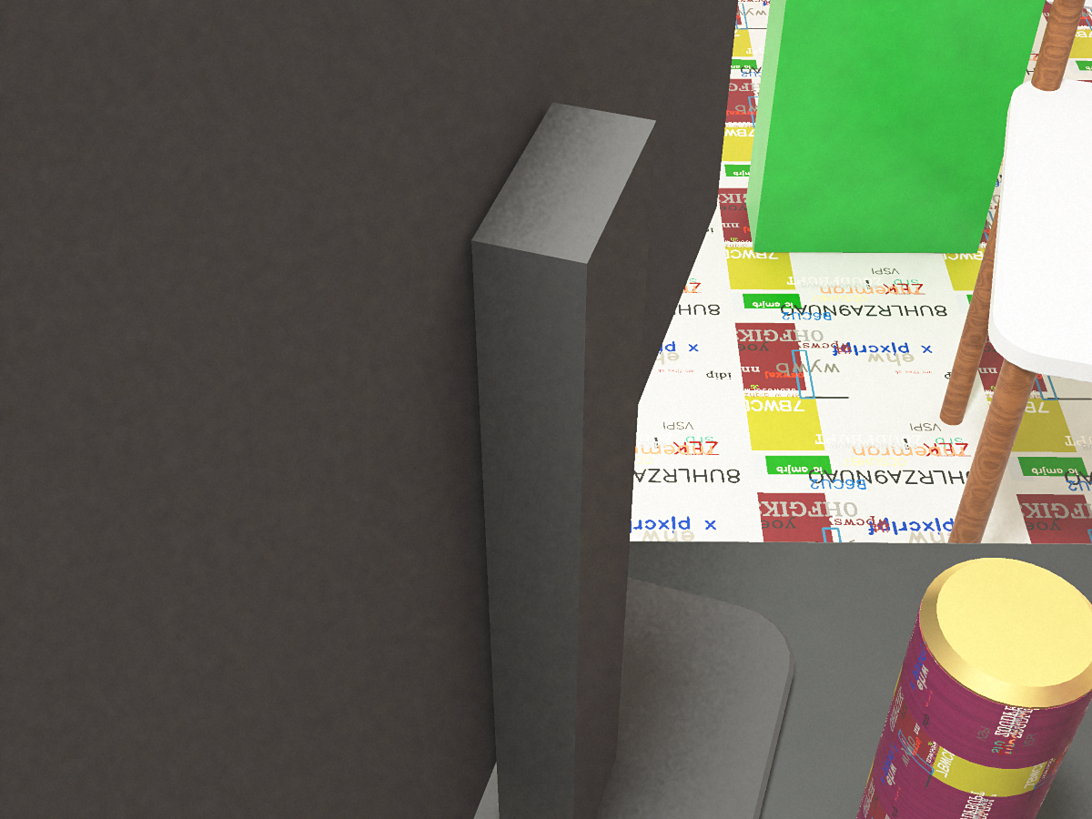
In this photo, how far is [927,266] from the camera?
6.250ft

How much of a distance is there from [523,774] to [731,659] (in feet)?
0.45

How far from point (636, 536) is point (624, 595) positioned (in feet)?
3.70

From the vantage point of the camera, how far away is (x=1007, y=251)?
1.19m

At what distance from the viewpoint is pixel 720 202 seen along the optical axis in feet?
6.59

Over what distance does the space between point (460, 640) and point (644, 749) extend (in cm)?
17.5

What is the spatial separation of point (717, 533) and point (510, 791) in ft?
3.75

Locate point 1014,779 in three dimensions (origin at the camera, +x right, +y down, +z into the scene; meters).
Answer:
(0.137, 0.108, 0.413)

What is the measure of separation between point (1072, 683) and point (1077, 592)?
3.2 cm

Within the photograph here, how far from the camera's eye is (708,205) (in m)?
0.62

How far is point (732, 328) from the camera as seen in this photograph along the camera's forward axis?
71.41 inches

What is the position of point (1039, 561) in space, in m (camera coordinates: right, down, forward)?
(0.207, 0.064, 0.590)

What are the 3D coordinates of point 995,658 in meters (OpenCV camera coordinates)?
(0.125, 0.069, 0.393)

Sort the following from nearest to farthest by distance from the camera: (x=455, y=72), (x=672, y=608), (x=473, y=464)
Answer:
(x=455, y=72) → (x=473, y=464) → (x=672, y=608)

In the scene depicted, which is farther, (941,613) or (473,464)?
(941,613)

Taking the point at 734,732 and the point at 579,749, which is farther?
the point at 734,732

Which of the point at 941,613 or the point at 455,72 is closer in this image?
the point at 455,72

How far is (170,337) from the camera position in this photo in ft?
0.59

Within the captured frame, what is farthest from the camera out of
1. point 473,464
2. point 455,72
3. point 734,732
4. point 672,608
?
point 672,608

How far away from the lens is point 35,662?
16.7 cm

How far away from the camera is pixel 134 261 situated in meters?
0.17

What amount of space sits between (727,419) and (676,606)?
3.769 feet

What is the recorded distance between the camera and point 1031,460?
164.7cm
